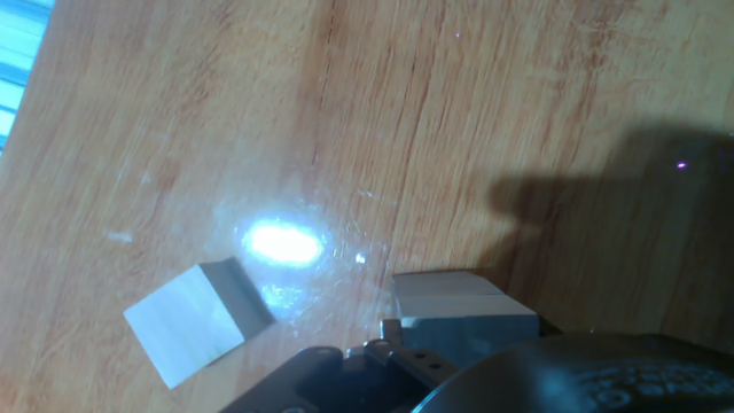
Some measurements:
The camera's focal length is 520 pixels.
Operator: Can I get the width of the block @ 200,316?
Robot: approx. 5.0 cm
